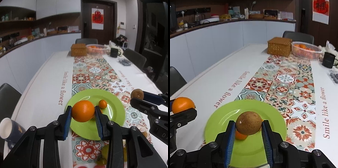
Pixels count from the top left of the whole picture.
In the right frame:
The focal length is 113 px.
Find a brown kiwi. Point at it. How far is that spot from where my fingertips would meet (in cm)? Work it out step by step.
Where the fingertips would meet: pixel (249, 124), depth ≈ 12.9 cm
Brown kiwi: pixel (249, 122), depth ≈ 10.5 cm
Ahead = object depth - fingertip depth = 10.5 - 12.9 = -2.4 cm
Right of the fingertips ≈ 0.0 cm
Down from the fingertips ≈ -0.8 cm
Straight-line distance = sqrt(ahead^2 + right^2 + down^2) = sqrt((-2.4)^2 + 0.0^2 + (-0.8)^2) = 2.5 cm
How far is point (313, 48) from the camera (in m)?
0.800
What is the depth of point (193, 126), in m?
0.315
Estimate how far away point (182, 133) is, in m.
0.292
